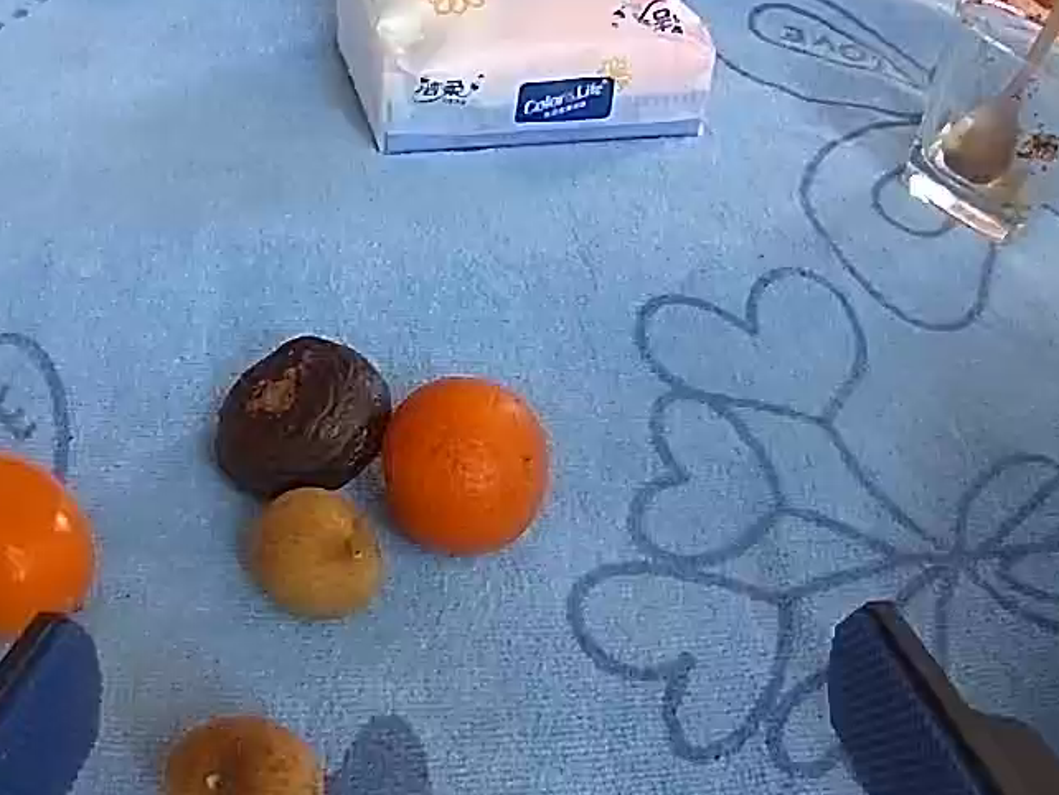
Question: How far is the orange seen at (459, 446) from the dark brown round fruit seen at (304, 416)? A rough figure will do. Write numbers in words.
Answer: Four centimetres

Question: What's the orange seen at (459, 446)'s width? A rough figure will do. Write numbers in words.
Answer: Four centimetres

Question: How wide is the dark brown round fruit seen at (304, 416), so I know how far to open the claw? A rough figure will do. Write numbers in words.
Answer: Four centimetres

